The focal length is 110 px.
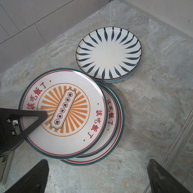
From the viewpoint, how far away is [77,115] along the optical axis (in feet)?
0.765

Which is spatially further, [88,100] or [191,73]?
[191,73]

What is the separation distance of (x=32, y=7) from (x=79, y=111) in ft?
1.331

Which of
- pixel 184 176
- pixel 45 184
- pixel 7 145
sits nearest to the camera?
pixel 45 184

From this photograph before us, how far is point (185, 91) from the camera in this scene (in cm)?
29.6

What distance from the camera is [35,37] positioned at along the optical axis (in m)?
0.457

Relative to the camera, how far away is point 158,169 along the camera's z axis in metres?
0.073

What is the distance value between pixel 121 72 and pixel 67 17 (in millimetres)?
365

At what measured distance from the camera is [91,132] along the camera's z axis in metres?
0.218

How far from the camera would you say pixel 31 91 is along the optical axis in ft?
0.776

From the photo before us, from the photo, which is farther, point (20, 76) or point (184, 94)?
point (20, 76)

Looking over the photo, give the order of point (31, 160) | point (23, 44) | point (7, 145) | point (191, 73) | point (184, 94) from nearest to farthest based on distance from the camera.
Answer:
point (7, 145), point (31, 160), point (184, 94), point (191, 73), point (23, 44)

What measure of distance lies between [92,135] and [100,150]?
36 millimetres

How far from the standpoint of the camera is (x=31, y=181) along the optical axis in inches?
2.66

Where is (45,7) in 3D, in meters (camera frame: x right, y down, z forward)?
(-0.190, -0.306, 0.421)

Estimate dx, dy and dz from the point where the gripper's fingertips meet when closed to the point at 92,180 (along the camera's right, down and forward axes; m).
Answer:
(-0.007, 0.119, 0.139)

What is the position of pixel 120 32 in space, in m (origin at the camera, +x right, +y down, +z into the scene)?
(0.081, -0.202, 0.387)

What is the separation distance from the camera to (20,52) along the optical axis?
1.476 ft

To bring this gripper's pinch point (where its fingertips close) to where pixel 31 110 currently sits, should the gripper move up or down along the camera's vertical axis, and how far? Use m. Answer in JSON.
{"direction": "up", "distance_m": 0.031}

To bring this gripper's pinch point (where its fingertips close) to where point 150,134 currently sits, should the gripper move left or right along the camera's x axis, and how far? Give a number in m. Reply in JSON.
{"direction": "right", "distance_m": 0.134}

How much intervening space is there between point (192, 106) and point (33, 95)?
38.6 cm

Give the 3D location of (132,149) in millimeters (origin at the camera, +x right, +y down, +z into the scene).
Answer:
(84, 118, 248)

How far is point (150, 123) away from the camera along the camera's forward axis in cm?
26.9

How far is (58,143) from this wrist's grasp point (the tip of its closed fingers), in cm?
14.4

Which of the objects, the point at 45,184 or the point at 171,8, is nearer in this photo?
the point at 45,184

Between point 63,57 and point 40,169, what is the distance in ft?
1.218

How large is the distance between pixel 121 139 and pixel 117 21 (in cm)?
42.1
